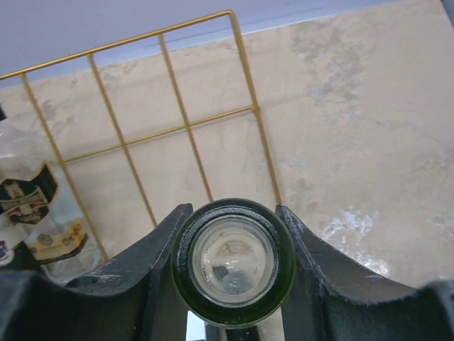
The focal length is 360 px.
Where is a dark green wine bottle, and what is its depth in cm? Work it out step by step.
Pixel: (232, 246)
Edges: (233, 199), (233, 328)
Size in pixels = 328 − 199 = 129 px
True size ≈ 3.5 cm
Distance from the camera = focal length × true size / size in pixels = 360 × 3.5 / 129 = 9.8 cm
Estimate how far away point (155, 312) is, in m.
0.077
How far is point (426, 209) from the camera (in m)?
0.472
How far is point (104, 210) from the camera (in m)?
0.559
